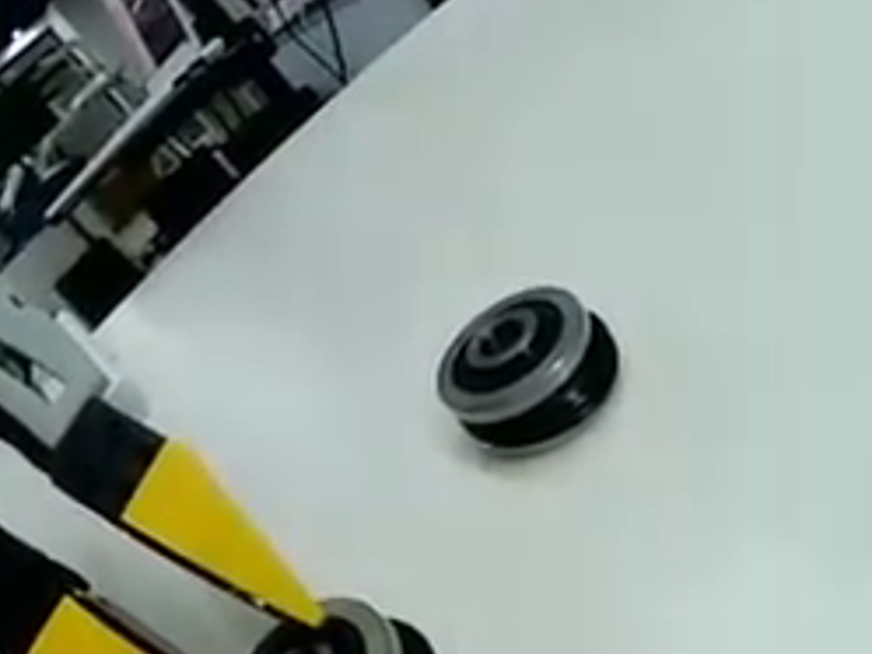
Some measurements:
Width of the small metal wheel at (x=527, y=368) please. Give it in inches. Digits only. 1.6
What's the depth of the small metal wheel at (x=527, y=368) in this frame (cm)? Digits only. 16.6
